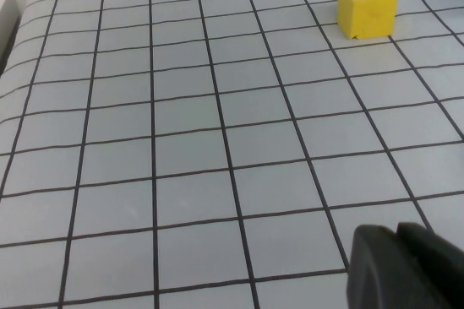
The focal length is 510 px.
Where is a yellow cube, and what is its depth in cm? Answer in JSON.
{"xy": [367, 1], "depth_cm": 40.6}
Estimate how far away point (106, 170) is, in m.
0.33
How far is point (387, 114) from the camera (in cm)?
35.2
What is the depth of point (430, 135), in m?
0.33
